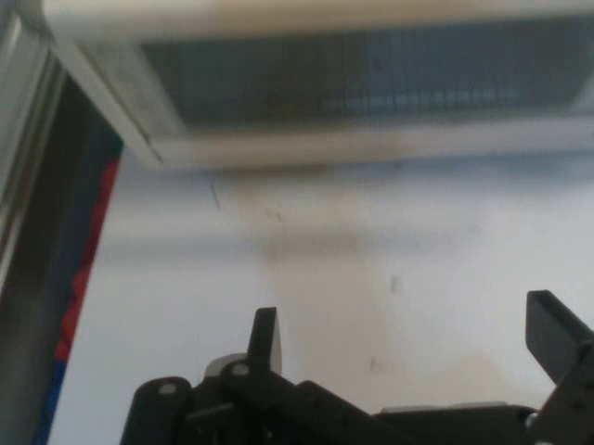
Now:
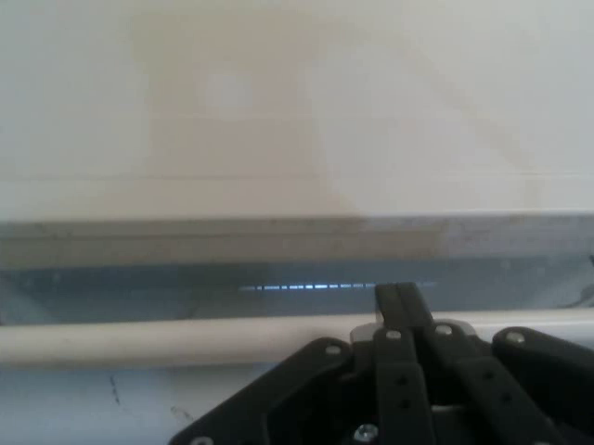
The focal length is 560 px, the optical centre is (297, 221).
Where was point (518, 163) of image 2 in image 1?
out of view
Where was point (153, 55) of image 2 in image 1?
out of view
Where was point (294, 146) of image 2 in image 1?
out of view
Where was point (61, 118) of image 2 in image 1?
out of view
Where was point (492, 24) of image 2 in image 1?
out of view
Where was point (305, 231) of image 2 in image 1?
out of view
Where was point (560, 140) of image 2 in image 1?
out of view
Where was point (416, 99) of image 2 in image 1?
out of view
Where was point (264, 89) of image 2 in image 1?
out of view
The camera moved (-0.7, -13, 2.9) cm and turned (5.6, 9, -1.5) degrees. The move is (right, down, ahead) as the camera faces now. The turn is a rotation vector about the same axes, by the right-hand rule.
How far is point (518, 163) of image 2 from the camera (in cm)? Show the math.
Match in image 1: out of view, so can't triangulate
Depth ≈ 27.5 cm
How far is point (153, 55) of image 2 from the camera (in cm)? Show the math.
Match in image 1: out of view, so can't triangulate
Depth ≈ 28.8 cm
